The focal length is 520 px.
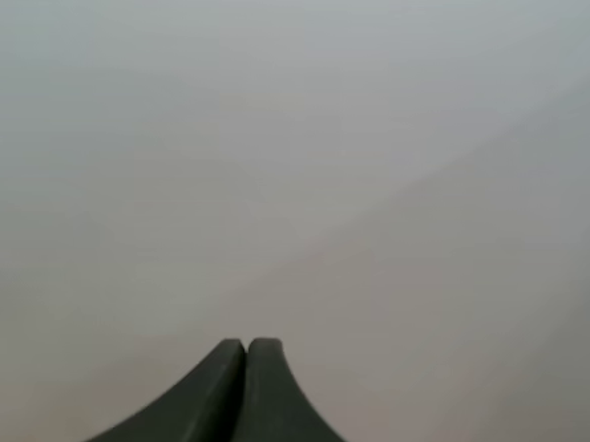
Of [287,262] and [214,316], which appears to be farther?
[214,316]

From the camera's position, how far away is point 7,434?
635 mm

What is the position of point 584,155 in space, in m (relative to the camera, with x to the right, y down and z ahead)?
(0.255, -0.058, 0.446)

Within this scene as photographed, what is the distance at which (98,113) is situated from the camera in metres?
0.43

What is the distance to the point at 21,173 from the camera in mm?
459

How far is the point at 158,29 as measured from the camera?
1.311 feet

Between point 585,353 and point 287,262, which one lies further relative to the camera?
point 585,353

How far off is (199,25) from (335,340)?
1.109ft

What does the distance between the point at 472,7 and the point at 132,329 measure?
0.44m

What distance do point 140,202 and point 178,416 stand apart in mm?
416

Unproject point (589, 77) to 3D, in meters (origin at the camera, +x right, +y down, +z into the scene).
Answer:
(0.242, -0.118, 0.414)

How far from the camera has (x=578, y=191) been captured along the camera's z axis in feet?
1.52

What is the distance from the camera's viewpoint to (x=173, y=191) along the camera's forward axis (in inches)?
18.36

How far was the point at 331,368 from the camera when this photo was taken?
1.872ft

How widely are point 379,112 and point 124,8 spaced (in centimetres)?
21.6

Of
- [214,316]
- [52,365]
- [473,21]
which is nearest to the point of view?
[473,21]

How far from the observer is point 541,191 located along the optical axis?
1.519 feet

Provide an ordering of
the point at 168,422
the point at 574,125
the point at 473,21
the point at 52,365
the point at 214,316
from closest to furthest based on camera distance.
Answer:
the point at 168,422, the point at 473,21, the point at 574,125, the point at 214,316, the point at 52,365

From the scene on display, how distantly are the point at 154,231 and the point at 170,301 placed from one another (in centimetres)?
8.3

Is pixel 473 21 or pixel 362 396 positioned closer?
pixel 473 21

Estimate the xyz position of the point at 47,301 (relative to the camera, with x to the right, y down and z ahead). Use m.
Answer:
(-0.253, 0.083, 0.530)

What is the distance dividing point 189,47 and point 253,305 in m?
0.26

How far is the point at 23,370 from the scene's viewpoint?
580 millimetres
